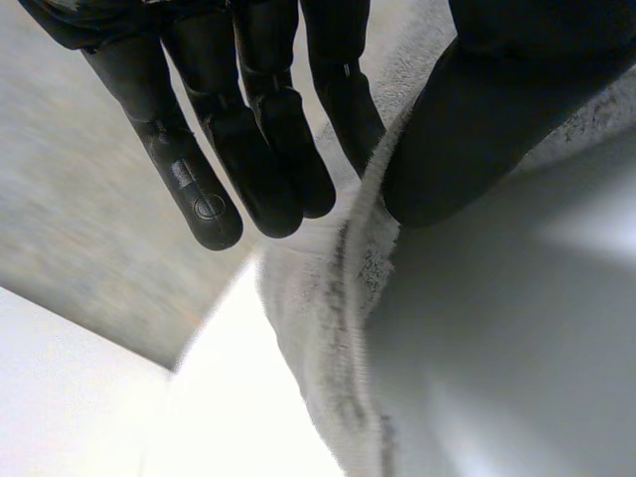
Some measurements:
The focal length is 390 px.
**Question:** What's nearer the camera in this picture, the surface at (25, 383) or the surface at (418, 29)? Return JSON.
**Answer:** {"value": "surface at (25, 383)"}

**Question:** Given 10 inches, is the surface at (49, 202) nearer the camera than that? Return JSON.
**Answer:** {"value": false}

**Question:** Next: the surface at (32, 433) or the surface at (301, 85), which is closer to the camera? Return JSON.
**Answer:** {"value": "surface at (32, 433)"}

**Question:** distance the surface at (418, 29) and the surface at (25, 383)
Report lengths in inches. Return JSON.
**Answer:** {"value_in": 27.3}

